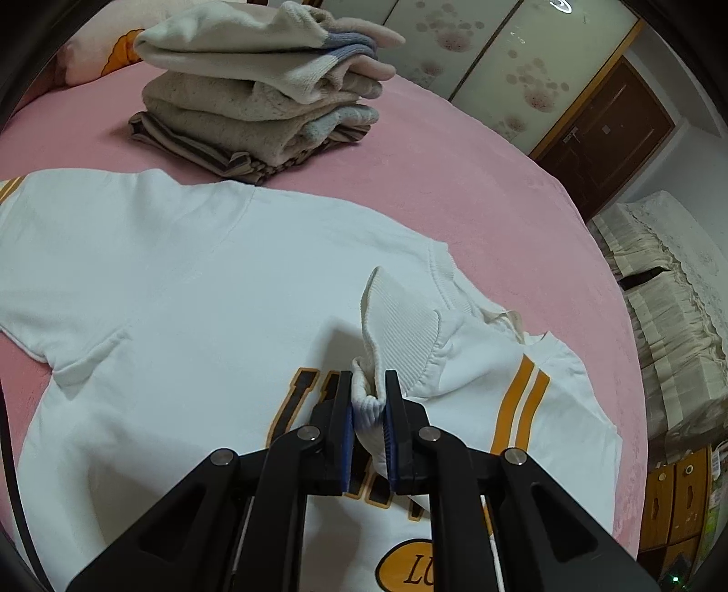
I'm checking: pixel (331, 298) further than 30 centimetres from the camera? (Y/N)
N

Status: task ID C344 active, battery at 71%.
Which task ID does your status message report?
The status message reports task ID C344.

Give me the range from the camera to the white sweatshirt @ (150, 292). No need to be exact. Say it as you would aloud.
Thirteen centimetres

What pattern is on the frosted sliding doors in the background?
They have clusters of pinkish-brown floral-looking shapes.

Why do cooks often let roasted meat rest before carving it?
Resting lets the juices settle back into the meat, so less runs out when it's cut.

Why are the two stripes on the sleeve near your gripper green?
They aren't green; the two stripes on that sleeve are mustard-yellow.

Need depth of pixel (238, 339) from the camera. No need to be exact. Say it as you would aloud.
Fourteen centimetres

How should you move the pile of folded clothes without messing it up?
Support it from underneath and lift it slowly while keeping it level, so the layers stay folded.

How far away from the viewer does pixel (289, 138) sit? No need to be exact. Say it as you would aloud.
Twenty-one centimetres

